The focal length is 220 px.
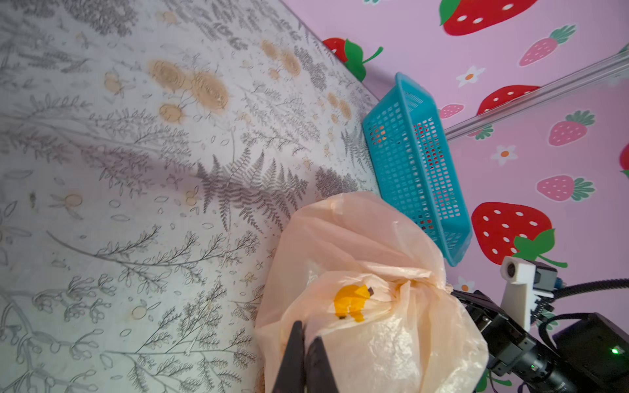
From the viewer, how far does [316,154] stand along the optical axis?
0.361 metres

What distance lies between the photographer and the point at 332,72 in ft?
1.492

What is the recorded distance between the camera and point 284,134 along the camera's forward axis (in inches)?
12.58

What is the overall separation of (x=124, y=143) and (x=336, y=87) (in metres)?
0.387

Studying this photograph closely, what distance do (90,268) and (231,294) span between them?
0.361 feet

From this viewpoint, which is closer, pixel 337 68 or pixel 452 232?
pixel 337 68

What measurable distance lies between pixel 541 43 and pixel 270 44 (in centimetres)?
63.2

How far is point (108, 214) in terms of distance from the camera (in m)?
0.170

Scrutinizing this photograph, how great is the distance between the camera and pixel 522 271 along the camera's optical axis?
0.296m

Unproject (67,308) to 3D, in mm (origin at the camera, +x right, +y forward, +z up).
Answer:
(-159, 146, -63)

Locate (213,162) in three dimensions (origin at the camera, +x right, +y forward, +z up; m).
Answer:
(-0.099, 0.237, 0.044)

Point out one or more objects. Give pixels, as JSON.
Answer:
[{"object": "blue mesh basket", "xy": [418, 177]}]

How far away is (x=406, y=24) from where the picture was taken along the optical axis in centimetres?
46.1

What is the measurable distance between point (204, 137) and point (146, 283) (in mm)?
141

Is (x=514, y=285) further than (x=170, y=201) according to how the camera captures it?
Yes

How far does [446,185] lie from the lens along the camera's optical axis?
1.894 ft

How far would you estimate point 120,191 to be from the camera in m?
0.177
